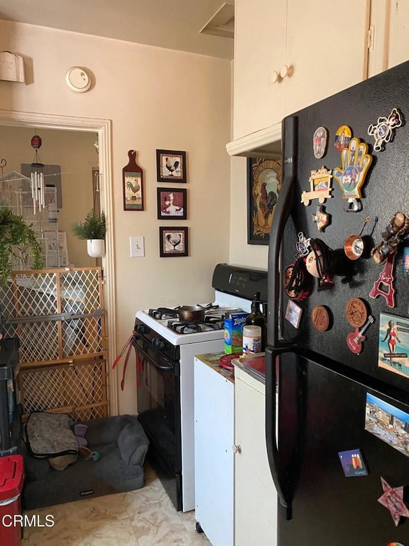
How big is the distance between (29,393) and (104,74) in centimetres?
200

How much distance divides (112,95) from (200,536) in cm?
243

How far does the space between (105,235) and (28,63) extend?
1.04 meters

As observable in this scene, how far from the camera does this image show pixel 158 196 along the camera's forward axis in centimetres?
263

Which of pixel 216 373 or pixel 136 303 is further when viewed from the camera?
pixel 136 303

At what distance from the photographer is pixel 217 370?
1.68 metres

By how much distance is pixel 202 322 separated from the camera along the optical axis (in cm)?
218

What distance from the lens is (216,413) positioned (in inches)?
66.1

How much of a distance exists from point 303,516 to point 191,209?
206 centimetres

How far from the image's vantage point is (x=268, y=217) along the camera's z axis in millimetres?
2428

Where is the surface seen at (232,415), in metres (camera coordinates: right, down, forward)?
(0.10, 0.53, 1.55)

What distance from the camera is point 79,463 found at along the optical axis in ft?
7.61

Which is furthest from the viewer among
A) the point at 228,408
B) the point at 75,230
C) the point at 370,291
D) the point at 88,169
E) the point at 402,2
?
the point at 88,169

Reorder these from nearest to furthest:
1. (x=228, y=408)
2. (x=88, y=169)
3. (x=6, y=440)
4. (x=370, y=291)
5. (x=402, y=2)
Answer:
(x=370, y=291) → (x=402, y=2) → (x=228, y=408) → (x=6, y=440) → (x=88, y=169)

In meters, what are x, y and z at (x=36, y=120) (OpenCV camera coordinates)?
(-0.96, -0.87, 2.35)

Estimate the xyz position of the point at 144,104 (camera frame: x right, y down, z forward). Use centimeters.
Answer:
(-37, -105, 256)

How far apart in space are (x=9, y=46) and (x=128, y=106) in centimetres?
70

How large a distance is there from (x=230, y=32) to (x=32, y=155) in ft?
7.37

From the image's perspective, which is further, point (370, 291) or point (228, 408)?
point (228, 408)

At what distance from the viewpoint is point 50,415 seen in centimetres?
248

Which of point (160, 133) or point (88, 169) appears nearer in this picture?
point (160, 133)

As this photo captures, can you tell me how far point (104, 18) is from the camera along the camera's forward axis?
2201 mm

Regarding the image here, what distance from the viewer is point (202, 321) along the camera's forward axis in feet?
7.16
